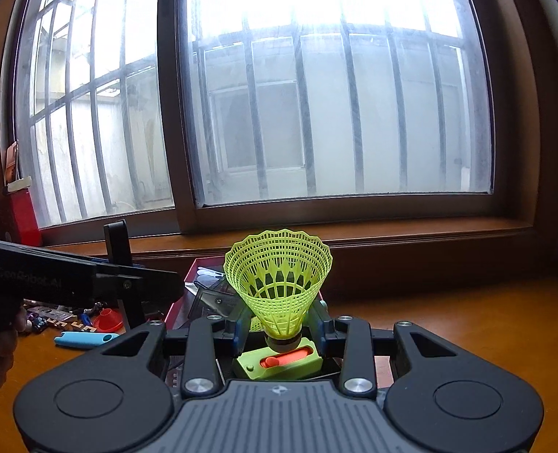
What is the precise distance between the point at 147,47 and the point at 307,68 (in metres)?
0.429

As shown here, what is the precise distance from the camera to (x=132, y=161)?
65.6 centimetres

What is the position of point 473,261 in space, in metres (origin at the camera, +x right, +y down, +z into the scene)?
(0.356, 0.059, 0.401)

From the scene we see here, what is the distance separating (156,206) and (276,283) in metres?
0.637

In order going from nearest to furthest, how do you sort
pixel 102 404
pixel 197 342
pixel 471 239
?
1. pixel 102 404
2. pixel 197 342
3. pixel 471 239

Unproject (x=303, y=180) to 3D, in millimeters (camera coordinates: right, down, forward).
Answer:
(57, -111, 644)

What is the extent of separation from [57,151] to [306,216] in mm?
838

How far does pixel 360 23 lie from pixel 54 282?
0.732m

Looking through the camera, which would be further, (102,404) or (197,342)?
(197,342)

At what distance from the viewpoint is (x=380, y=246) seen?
0.409m

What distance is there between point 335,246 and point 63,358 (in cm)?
49.5

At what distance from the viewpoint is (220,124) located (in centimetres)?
60.8

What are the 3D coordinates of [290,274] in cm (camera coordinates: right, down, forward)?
(0.6, 2.7, 15.2)

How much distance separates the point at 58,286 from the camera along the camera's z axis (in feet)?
0.274

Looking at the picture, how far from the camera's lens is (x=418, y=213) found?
1.625 ft

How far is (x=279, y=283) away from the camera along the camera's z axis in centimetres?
15.2

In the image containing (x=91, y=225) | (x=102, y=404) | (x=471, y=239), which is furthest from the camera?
(x=91, y=225)

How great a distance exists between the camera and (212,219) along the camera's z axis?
0.531 meters

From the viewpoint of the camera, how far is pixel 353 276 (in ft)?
1.405

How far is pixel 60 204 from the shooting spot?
2.324 feet

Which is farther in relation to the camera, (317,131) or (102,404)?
(317,131)

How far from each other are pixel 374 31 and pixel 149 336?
0.728 metres

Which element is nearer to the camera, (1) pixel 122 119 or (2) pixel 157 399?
(2) pixel 157 399
